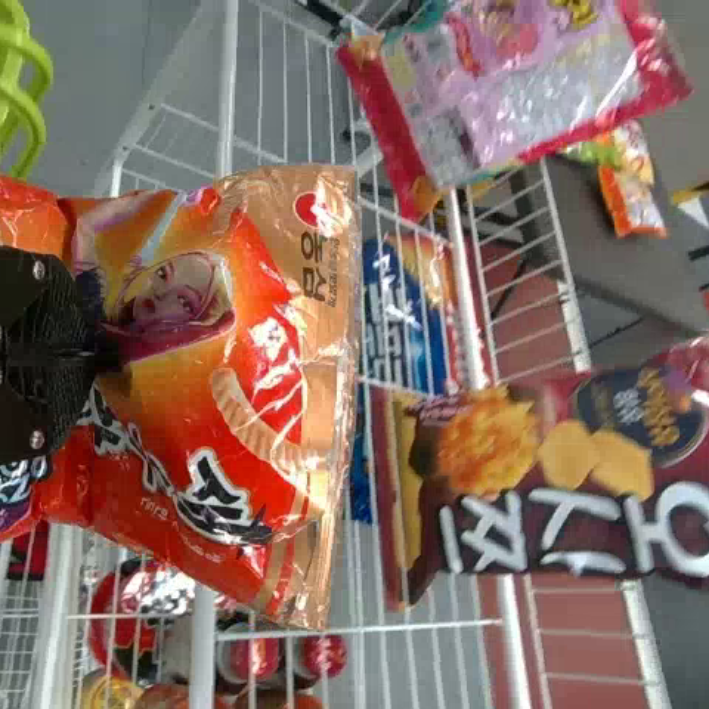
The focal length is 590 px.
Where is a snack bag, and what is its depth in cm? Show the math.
Pixel: (610, 473)
Opposite edges: (563, 377), (569, 570)
Apparent size = √((569 - 563)² + (570 - 377)²) = 193 px
Real size ≈ 11.7 cm
Distance = focal length · real size / apparent size = 590 · 11.7 / 193 = 35.8 cm
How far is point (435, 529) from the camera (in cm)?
36.7
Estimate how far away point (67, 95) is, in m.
1.570
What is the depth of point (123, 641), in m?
0.574
